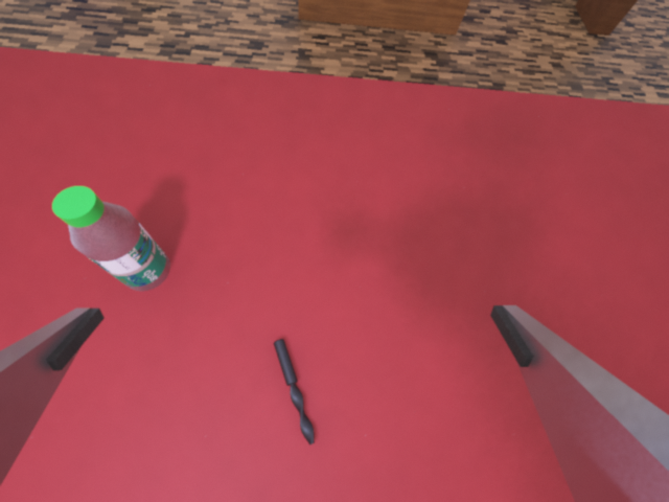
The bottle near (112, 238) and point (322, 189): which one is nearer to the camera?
bottle near (112, 238)
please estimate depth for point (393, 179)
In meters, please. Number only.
0.472
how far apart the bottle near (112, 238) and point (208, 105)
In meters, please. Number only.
0.296
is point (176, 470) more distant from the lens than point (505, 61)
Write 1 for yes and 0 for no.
0
